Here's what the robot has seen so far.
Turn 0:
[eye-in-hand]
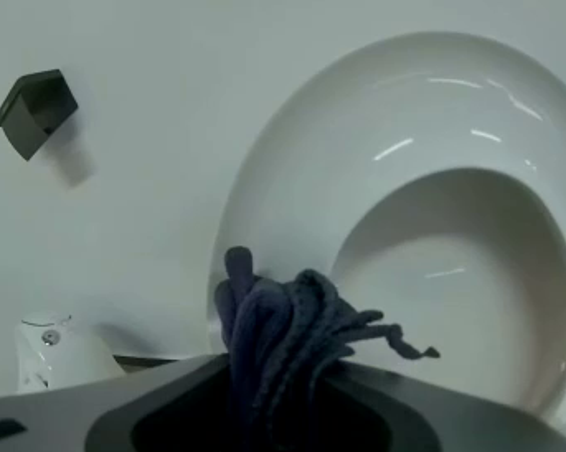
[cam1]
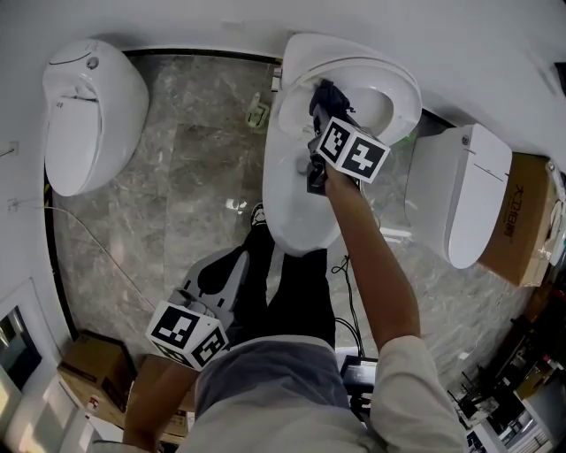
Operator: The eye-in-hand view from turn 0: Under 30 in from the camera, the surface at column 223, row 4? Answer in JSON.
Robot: {"result": true}
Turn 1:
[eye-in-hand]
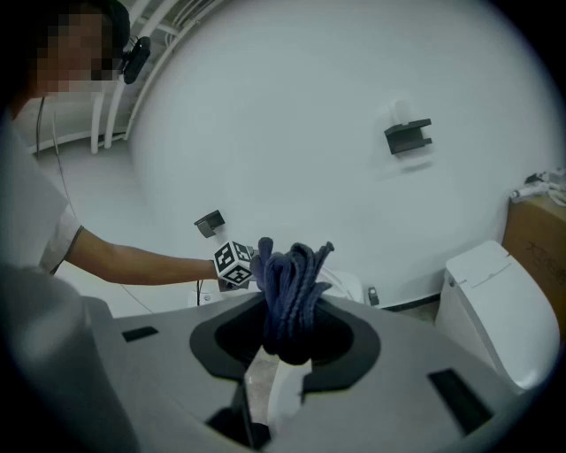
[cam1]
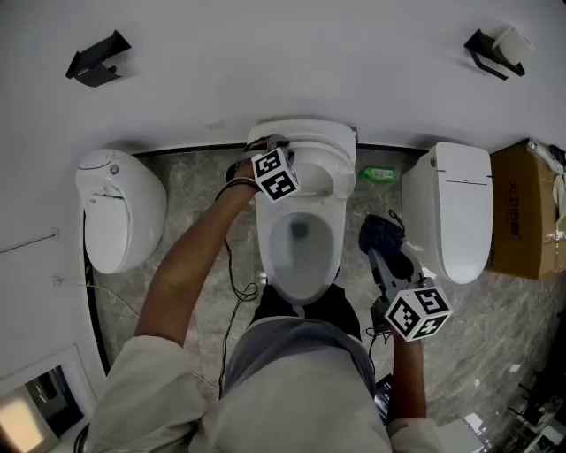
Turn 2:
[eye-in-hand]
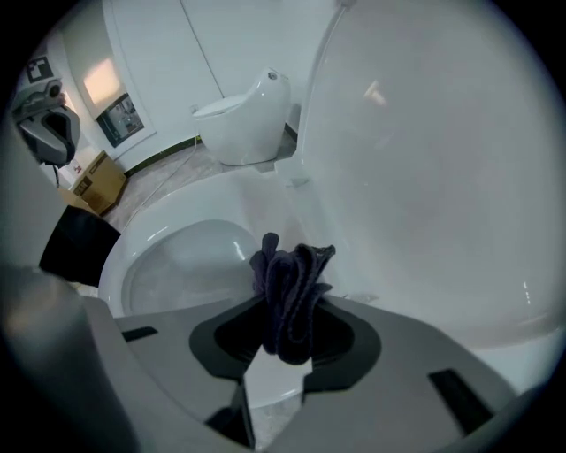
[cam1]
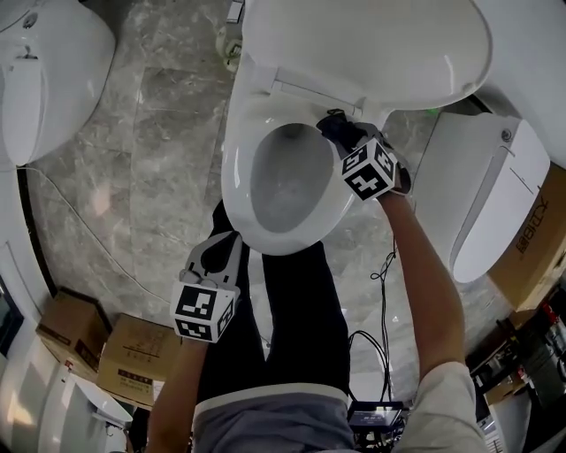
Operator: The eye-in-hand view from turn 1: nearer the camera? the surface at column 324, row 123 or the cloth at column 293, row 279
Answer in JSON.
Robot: {"result": "cloth at column 293, row 279"}
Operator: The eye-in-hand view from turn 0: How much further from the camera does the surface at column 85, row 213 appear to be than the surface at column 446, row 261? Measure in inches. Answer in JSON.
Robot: {"result_in": 16.2}
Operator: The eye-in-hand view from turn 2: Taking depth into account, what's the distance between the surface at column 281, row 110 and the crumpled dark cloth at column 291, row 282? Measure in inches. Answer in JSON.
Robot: {"result_in": 36.6}
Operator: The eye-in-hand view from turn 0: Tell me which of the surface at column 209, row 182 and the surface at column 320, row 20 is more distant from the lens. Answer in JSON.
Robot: {"result": "surface at column 209, row 182"}
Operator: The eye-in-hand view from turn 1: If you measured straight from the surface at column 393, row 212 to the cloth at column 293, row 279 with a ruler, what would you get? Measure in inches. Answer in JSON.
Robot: {"result_in": 25.3}
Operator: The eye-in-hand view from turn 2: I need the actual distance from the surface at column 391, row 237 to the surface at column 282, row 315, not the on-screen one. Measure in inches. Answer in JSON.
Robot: {"result_in": 4.6}
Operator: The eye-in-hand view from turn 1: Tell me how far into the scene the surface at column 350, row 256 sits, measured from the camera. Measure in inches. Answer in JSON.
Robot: {"result_in": 25.8}
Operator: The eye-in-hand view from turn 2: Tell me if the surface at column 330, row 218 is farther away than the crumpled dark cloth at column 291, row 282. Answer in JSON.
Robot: {"result": true}
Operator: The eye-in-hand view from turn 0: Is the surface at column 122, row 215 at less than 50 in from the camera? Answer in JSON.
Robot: {"result": true}
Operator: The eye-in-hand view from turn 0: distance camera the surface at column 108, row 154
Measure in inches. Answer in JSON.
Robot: {"result_in": 18.3}
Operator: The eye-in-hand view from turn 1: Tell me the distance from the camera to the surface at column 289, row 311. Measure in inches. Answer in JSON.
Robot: {"result_in": 3.3}
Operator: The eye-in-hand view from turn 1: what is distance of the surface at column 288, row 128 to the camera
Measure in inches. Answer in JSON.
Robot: {"result_in": 19.8}
